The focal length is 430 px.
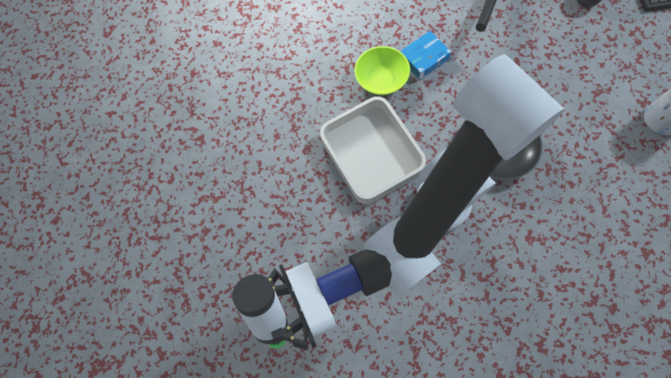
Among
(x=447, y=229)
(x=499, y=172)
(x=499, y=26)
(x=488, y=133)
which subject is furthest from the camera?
(x=499, y=26)

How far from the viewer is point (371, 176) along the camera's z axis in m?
0.878

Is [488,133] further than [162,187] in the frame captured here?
No

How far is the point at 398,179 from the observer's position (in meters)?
0.835

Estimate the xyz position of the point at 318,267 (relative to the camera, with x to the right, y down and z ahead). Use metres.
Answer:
(-0.033, 0.152, 0.831)

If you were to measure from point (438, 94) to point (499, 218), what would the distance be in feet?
0.965

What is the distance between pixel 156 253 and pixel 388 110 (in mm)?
557

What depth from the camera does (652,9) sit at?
0.948 metres

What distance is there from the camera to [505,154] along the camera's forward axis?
1.568 ft

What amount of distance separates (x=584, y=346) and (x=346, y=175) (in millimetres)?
526

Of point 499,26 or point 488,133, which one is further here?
point 499,26

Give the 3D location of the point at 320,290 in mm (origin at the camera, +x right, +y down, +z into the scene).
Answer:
(-20, 142, 597)

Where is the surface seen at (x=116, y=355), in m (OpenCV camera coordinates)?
(-0.414, 0.313, 0.806)

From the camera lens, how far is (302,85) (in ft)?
3.142

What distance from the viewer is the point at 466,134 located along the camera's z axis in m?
0.501

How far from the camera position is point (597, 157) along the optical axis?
0.861 m

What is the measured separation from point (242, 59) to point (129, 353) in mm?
660

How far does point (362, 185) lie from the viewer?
2.864 ft

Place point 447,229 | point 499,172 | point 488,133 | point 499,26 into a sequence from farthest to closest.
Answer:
point 499,26 → point 499,172 → point 447,229 → point 488,133

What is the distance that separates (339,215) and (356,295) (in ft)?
0.526

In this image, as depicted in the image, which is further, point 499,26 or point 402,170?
point 499,26

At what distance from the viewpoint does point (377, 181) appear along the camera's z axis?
0.874m

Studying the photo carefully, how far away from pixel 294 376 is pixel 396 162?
1.497 ft
